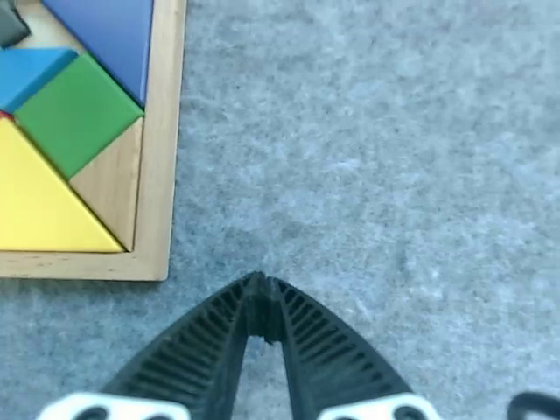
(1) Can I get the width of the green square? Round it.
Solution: roughly 4 centimeters
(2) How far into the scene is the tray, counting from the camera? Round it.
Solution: roughly 14 centimeters
